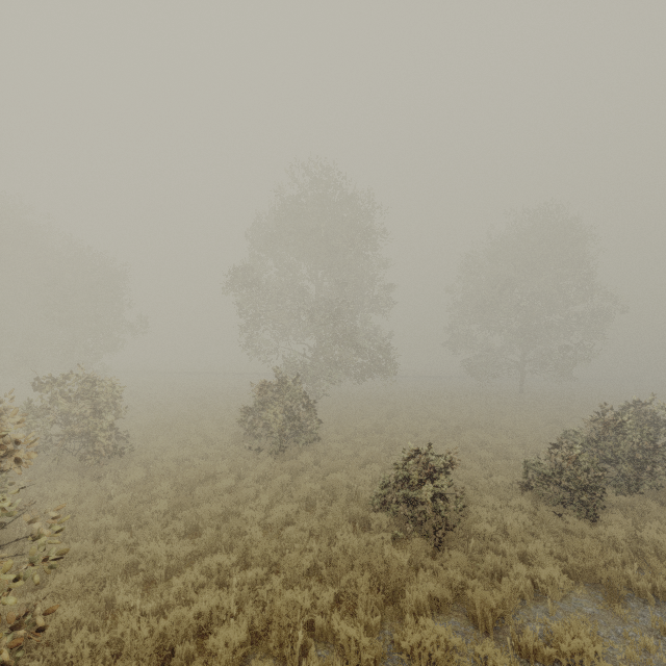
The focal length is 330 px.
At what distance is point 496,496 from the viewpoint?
10.0m

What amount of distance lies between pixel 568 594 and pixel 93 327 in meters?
34.1

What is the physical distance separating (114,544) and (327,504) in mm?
5063

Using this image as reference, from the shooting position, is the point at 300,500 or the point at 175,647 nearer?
the point at 175,647

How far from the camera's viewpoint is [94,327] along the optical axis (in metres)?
28.0

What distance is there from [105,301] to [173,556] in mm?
25099

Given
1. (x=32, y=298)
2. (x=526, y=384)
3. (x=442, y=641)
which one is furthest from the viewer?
(x=526, y=384)

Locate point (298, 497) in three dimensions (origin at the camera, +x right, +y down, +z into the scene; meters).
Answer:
(-1.02, 4.84, 9.77)

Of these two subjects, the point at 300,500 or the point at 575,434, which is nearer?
the point at 300,500

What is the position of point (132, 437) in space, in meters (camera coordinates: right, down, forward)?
(-9.12, 4.76, 15.16)

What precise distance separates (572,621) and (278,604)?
472 centimetres

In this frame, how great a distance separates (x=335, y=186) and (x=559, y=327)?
2597 centimetres

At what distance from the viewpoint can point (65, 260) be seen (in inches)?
1164

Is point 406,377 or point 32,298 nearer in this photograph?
point 32,298

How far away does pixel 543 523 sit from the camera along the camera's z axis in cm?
880

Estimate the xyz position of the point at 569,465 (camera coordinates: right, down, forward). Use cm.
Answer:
(654, 367, 920)

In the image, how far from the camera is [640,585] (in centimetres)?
643

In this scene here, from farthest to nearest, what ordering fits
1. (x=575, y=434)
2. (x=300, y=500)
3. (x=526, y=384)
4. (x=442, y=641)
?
1. (x=526, y=384)
2. (x=575, y=434)
3. (x=300, y=500)
4. (x=442, y=641)

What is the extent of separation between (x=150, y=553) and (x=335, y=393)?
2476 centimetres

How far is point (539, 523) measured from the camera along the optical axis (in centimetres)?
883

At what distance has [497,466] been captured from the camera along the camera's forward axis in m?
12.5

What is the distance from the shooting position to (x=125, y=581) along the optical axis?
21.9 ft

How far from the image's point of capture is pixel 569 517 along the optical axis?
8930mm
